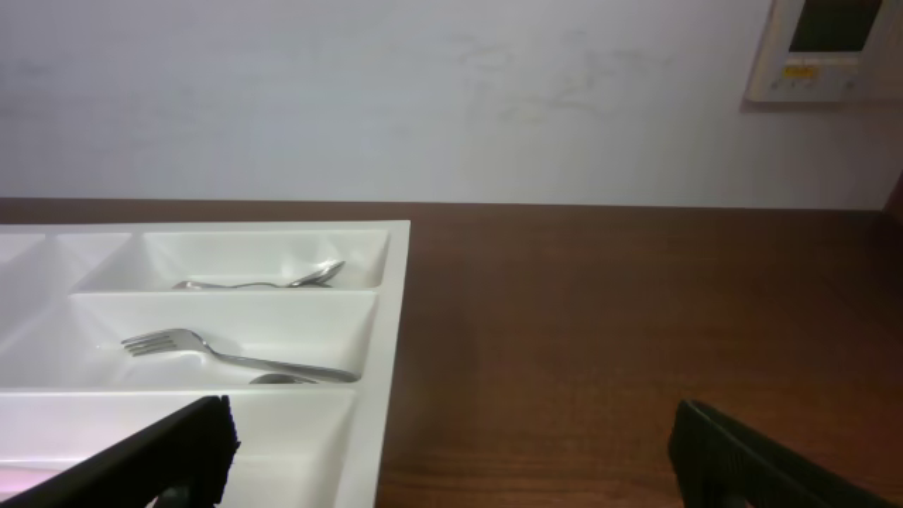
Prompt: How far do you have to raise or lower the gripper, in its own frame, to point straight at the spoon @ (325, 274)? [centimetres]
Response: 14 centimetres down

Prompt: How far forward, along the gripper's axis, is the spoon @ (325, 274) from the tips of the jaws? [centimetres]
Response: 33 centimetres

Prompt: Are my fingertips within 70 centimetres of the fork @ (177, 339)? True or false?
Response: true

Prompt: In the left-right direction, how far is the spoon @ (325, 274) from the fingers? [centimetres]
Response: 12 centimetres to the left

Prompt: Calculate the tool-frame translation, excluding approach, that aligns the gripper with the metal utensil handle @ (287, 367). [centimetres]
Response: 12 centimetres to the left and 15 centimetres down

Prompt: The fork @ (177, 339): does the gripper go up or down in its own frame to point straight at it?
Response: down

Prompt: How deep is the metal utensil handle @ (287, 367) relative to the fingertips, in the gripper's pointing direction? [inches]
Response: 8 inches

